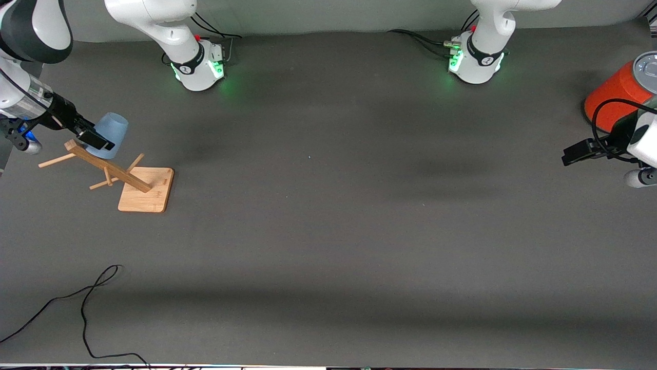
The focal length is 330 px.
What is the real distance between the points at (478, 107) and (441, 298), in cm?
67.6
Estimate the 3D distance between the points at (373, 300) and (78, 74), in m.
1.411
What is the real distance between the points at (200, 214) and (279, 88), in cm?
53.7
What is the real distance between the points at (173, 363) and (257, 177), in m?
0.595
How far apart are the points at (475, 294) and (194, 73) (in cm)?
117.0
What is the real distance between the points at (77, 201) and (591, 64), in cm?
188.5
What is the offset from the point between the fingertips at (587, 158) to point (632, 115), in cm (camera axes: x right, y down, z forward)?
-3.8, -5.8, -14.4
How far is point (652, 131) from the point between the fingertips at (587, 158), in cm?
21.6
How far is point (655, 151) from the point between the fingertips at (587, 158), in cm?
21.6
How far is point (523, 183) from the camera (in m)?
1.084
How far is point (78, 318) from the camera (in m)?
0.998
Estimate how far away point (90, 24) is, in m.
1.313
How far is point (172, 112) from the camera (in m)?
1.239
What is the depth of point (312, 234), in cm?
106.0
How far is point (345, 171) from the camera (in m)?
1.130
